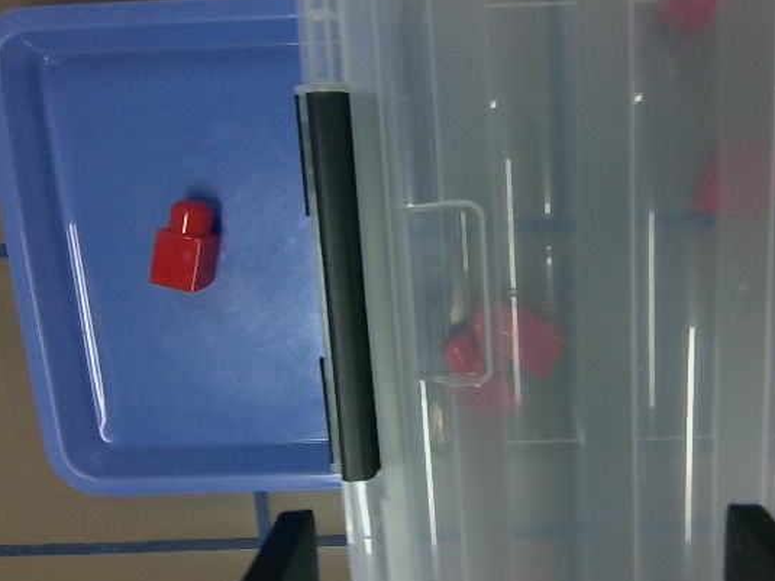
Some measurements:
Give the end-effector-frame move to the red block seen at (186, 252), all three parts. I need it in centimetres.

19.6cm to the left, 4.4cm up and 28.3cm forward in the gripper frame.

